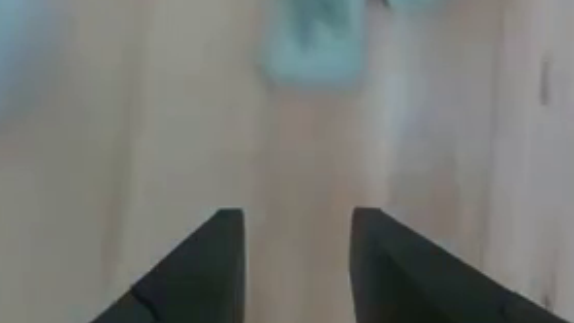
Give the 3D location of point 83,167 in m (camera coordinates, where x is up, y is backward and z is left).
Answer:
(-0.002, -0.229, 0.071)

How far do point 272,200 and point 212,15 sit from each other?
0.224 feet

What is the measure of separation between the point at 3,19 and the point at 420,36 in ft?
0.48

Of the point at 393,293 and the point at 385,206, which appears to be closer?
the point at 393,293

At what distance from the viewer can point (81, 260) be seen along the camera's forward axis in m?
0.23

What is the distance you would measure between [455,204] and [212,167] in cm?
8.7

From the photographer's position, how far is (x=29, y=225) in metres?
0.23

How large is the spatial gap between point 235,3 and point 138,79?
1.69 inches

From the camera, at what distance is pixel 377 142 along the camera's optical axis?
0.24m

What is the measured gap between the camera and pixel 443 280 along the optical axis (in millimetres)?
82

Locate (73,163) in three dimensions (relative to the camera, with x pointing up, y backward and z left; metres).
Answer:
(-0.001, -0.229, 0.075)

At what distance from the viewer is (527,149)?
0.24 m

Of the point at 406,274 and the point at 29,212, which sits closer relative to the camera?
the point at 406,274

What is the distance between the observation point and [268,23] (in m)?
0.23

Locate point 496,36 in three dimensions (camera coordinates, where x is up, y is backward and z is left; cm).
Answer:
(4.5, -24.0, -7.4)

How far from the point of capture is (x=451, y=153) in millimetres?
242

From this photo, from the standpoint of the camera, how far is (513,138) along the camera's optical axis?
244 millimetres

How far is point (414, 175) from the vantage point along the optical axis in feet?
0.79

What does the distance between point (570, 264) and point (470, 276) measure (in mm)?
184

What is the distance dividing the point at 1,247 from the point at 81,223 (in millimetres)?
29

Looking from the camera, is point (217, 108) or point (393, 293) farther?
point (217, 108)
